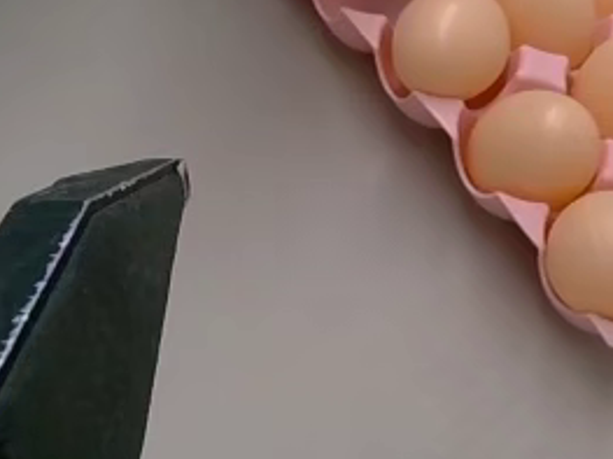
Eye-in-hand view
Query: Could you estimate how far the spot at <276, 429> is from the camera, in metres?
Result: Around 0.256 metres.
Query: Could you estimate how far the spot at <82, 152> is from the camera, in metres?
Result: Around 0.312 metres.
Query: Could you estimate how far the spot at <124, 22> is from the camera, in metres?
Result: Around 0.351 metres.
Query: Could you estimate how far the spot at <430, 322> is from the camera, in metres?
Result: Around 0.283 metres.
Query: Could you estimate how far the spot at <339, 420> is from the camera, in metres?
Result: Around 0.259 metres.
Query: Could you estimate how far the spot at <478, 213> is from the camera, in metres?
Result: Around 0.313 metres.
